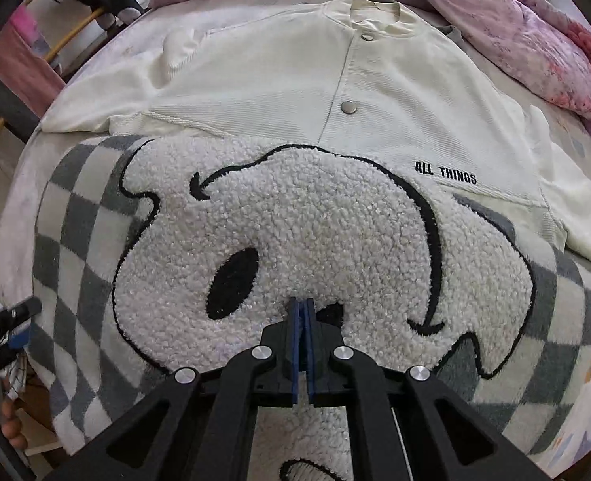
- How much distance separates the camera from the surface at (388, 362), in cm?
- Around 10 cm.
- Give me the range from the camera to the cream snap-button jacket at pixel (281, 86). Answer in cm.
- Around 23 cm.
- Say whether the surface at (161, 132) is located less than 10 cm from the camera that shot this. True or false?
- False.
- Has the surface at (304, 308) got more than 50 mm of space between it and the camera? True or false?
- True.
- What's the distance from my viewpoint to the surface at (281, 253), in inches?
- Around 5 in.
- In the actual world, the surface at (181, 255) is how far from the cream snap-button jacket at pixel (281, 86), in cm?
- Around 21 cm.
